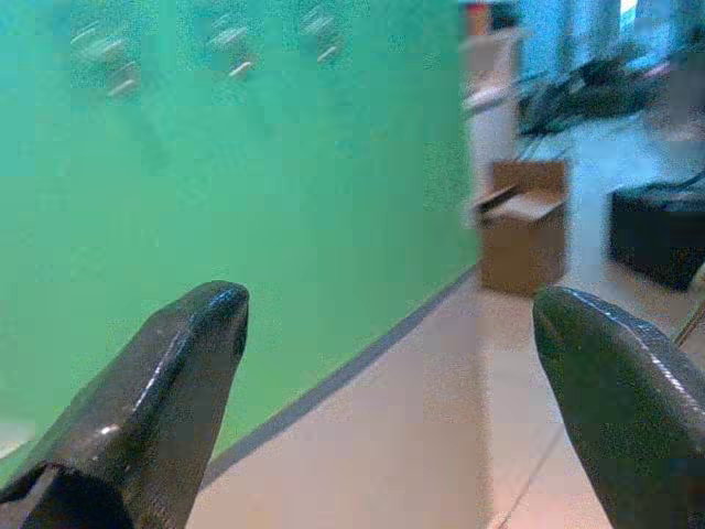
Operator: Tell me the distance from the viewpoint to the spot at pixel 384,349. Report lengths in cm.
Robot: About 47.3 cm.
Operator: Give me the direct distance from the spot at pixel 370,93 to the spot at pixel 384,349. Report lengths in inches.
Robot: About 10.1 in.
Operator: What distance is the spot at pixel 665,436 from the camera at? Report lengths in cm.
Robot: About 6.1 cm.
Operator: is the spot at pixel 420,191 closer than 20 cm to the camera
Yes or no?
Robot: No.
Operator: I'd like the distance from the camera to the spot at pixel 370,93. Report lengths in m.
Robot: About 0.406 m.
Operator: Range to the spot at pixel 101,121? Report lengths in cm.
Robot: About 25.2 cm.
